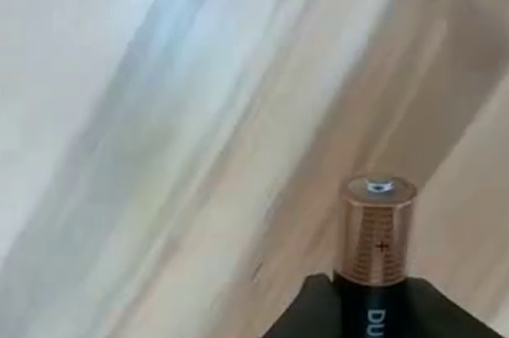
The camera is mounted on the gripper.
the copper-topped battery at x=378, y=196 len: 2 cm
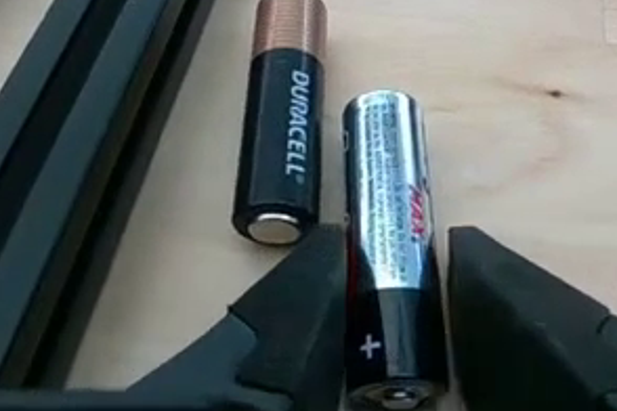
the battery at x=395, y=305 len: 5 cm
